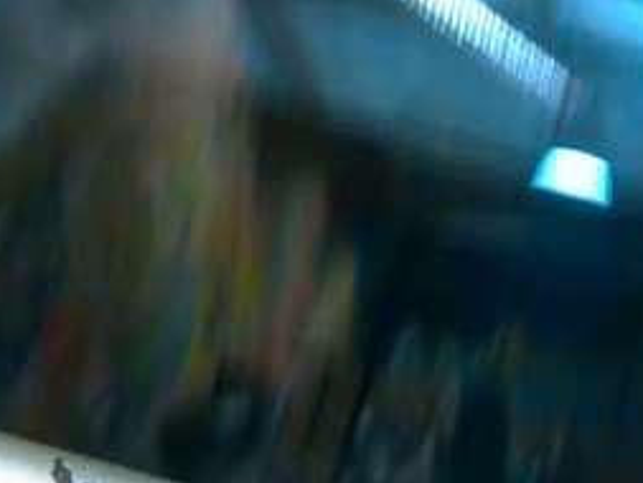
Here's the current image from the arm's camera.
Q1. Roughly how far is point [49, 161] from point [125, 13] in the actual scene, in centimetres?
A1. 21.8 centimetres

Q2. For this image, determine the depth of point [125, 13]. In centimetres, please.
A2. 117.5 centimetres

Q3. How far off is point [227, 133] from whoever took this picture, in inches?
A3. 44.7 inches

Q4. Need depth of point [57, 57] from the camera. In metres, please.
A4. 1.174 metres

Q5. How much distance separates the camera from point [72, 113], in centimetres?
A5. 115.8 centimetres

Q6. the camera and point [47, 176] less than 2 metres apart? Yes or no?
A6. Yes

